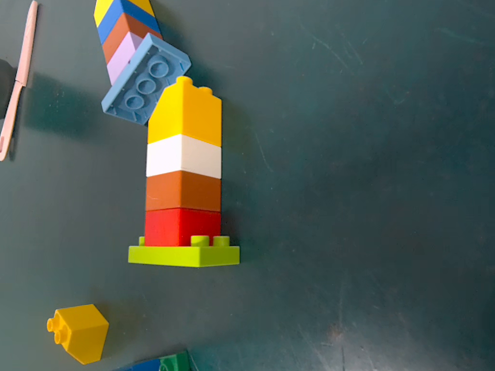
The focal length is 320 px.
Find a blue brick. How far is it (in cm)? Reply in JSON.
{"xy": [160, 63], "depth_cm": 22.6}
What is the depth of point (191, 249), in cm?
16.8
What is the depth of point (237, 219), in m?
0.194
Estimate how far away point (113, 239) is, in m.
0.270
